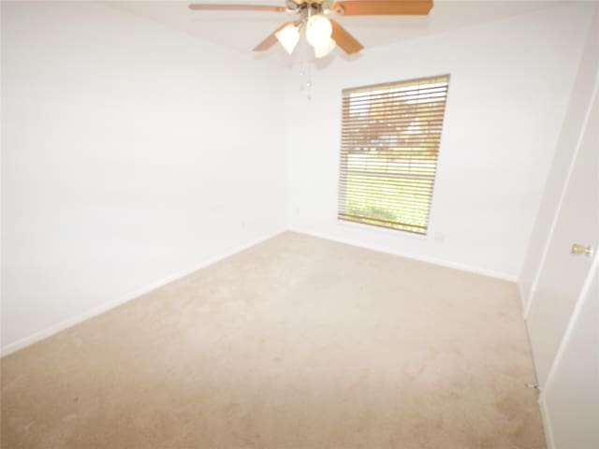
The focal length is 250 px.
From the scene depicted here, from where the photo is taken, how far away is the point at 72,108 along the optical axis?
5.55 feet

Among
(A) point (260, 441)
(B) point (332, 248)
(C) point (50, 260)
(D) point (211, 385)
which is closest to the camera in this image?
(A) point (260, 441)

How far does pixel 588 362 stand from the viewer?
38.3 inches

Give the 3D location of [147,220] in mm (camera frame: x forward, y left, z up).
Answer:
(2242, 1378, 38)

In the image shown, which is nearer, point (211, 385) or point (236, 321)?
point (211, 385)

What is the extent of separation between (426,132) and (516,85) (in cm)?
74

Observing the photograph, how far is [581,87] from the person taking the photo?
68.4 inches

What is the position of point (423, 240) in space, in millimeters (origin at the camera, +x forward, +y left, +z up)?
(2891, -1449, -191)

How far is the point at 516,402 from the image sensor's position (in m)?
1.32

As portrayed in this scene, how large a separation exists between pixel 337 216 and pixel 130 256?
2.44 meters

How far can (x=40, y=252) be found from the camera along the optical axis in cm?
170

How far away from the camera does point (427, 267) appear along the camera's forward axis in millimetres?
2795

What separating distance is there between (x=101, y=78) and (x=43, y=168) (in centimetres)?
76

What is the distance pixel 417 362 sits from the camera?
62.0 inches

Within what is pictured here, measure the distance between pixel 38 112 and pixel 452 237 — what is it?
3.61 m

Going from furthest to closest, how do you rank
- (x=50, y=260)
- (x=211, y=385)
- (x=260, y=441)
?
(x=50, y=260) > (x=211, y=385) > (x=260, y=441)

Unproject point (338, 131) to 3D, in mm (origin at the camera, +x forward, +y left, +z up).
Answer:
(3150, -494, 1185)

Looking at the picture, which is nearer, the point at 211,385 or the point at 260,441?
the point at 260,441

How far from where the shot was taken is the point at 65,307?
6.15ft

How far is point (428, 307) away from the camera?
6.93ft

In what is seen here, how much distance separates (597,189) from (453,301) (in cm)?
131

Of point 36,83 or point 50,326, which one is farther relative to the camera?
point 50,326

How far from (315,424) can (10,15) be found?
280 centimetres
